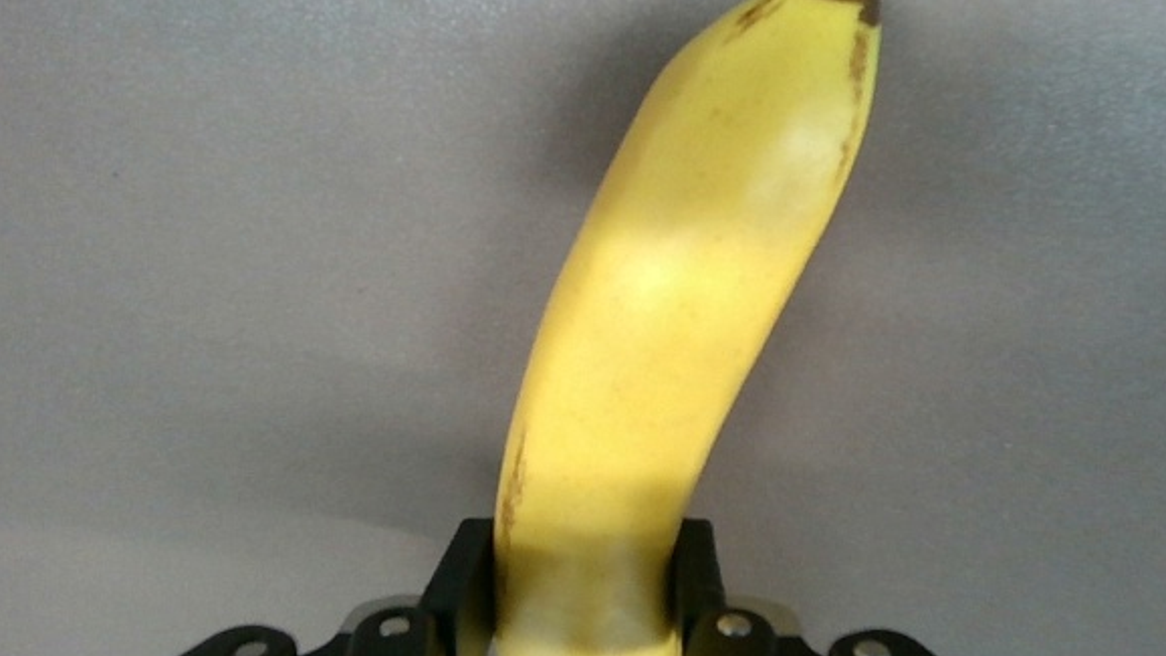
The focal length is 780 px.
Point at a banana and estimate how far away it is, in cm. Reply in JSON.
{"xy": [721, 186], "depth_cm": 11.8}
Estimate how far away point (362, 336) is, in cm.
16.6
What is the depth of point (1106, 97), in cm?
14.2
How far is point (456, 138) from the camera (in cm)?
15.2
